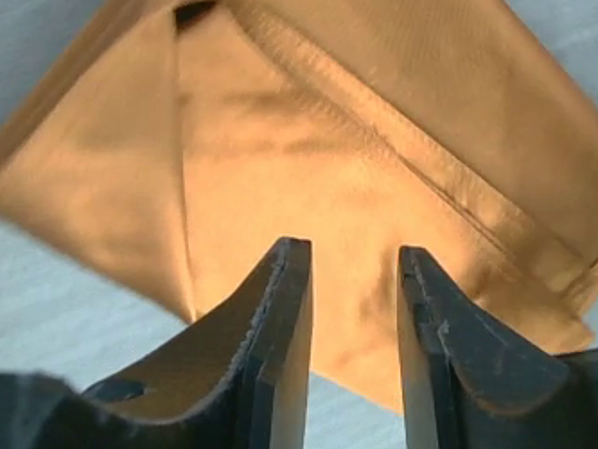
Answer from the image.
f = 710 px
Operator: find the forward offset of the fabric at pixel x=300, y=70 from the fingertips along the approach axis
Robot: 92 mm.
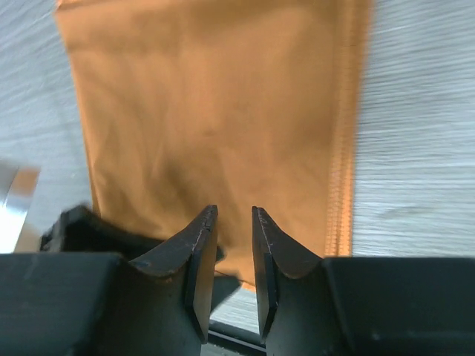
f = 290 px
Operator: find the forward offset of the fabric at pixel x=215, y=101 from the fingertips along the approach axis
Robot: 96 mm.
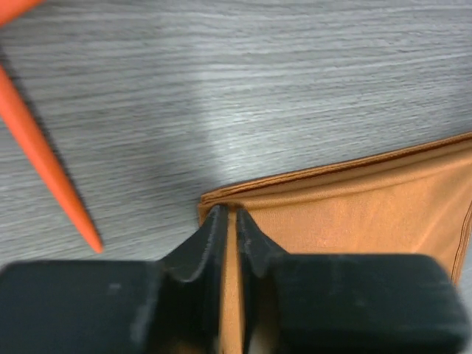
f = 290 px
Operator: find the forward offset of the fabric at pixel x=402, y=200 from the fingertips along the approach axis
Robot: 38 mm.
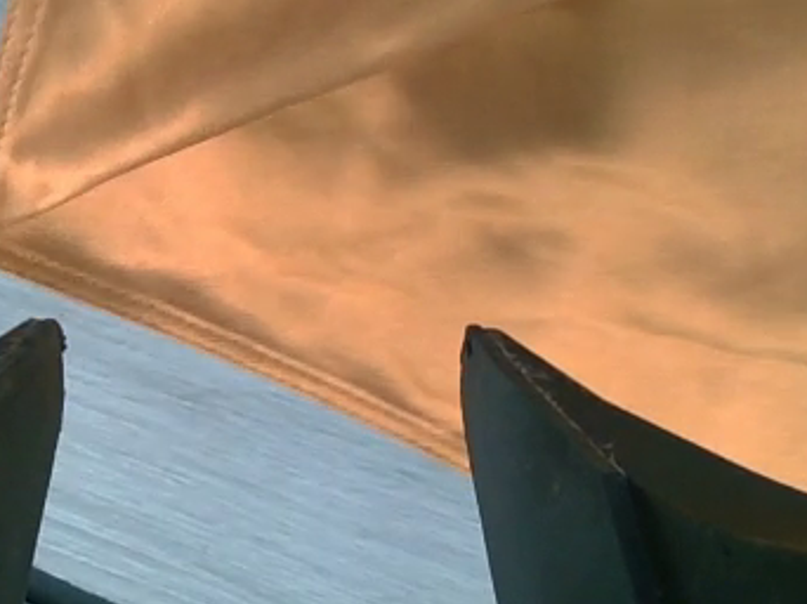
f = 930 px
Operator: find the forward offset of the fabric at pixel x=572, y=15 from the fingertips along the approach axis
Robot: 62 mm.
